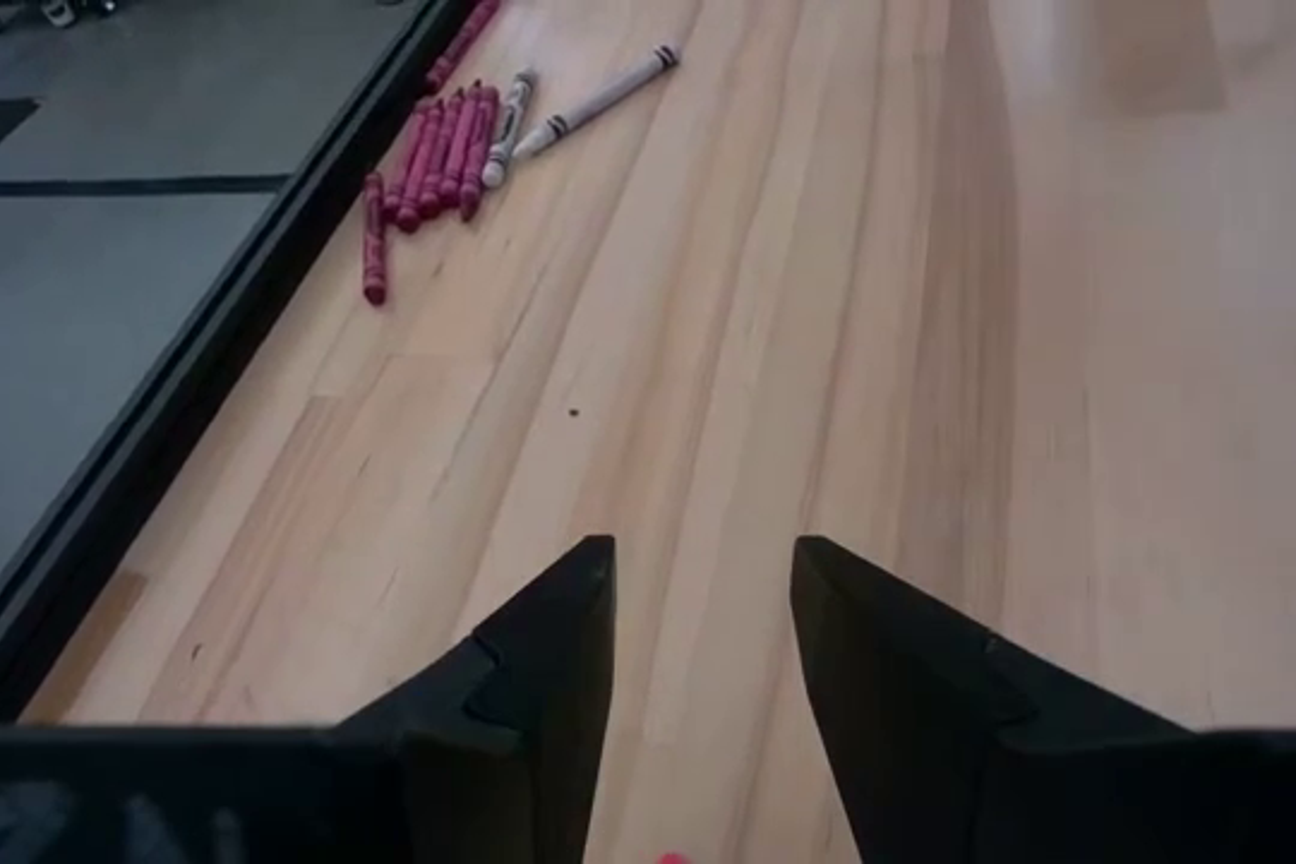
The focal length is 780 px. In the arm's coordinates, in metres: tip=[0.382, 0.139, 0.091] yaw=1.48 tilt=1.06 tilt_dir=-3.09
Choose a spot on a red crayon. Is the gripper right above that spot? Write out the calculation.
Red crayon: pixel (411, 219)
Going straight down, the gripper lands at: (792, 767)
Gap right in the picture ≈ -0.130 m
Gap up in the picture ≈ 0.222 m
Picture right, in the arm's axes = (cos(yaw), sin(yaw)) = (cos(1.48), sin(1.48)) = (0.091, 0.996)
Picture up, in the arm's axes = (-sin(yaw), cos(yaw)) = (-0.996, 0.091)
Move = gap right × picture right + gap up × picture up = -0.130 × (0.091, 0.996) + 0.222 × (-0.996, 0.091) = (-0.233, -0.109) m
New position = tip + move = (0.382, 0.139) + (-0.233, -0.109) = (0.149, 0.030) m
Length of the move = √((-0.233)² + (-0.109)²) = 0.257 m
Lined up (within 0.02 m)? 0.257 ≥ 0.02, so no
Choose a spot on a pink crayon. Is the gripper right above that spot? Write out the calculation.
Pink crayon: pixel (469, 104)
Going straight down, the gripper lands at: (792, 767)
Gap right in the picture ≈ -0.112 m
Gap up in the picture ≈ 0.295 m
Picture right, in the arm's axes = (cos(yaw), sin(yaw)) = (cos(1.48), sin(1.48)) = (0.091, 0.996)
Picture up, in the arm's axes = (-sin(yaw), cos(yaw)) = (-0.996, 0.091)
Move = gap right × picture right + gap up × picture up = -0.112 × (0.091, 0.996) + 0.295 × (-0.996, 0.091) = (-0.304, -0.085) m
New position = tip + move = (0.382, 0.139) + (-0.304, -0.085) = (0.078, 0.054) m
Length of the move = √((-0.304)² + (-0.085)²) = 0.316 m
Lined up (within 0.02 m)? 0.316 ≥ 0.02, so no
